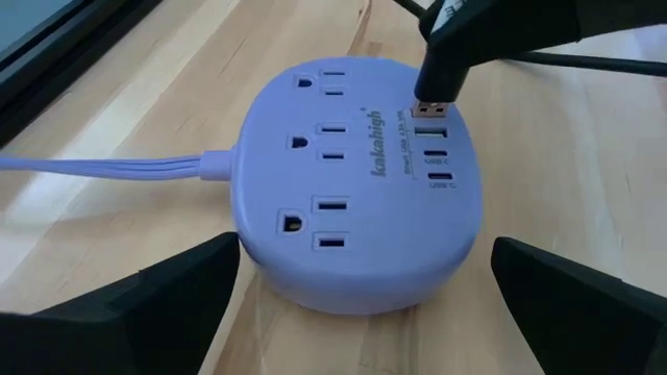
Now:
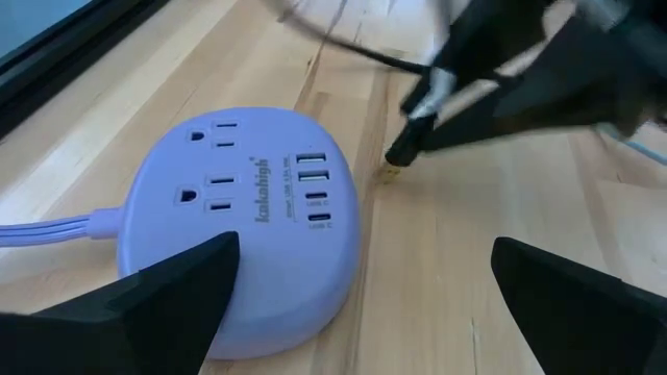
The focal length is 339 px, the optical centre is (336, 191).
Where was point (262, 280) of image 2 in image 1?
[382, 237]
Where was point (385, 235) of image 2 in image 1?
[494, 205]
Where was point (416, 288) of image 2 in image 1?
hidden
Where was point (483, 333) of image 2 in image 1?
hidden
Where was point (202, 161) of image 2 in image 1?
[311, 109]
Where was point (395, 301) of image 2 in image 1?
hidden
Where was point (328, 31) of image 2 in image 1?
out of view
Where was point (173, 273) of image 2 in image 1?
on the gripper
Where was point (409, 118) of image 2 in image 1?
moved
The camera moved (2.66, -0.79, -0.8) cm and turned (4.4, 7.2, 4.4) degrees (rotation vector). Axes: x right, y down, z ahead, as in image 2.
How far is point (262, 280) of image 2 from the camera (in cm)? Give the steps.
Match in image 1: (382, 237)
Lens distortion: small
Without the rotation = (382, 237) rotated by (-4.4, -7.2, -4.4) degrees = (344, 261)
Parallax in x = 344 - 262 = 82 px
Pixels from centre = 344 - 336 = 8 px
Depth = (focal length * move right - pixels from centre * move ahead) / parallax = (339 * 2.66 - 8 * (-0.8)) / 82 = (901.74 - (-6.4)) / 82 = 908.14 / 82 = 11.1 cm
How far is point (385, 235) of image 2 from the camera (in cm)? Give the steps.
Match in image 1: (494, 205)
Lens distortion: small
Without the rotation = (494, 205) rotated by (-4.4, -7.2, -4.4) degrees = (447, 220)
Parallax in x = 447 - 385 = 62 px
Pixels from centre = 447 - 336 = 111 px
Depth = (focal length * move right - pixels from centre * move ahead) / parallax = (339 * 2.66 - 111 * (-0.8)) / 62 = (901.74 - (-88.8)) / 62 = 990.54 / 62 = 16.0 cm
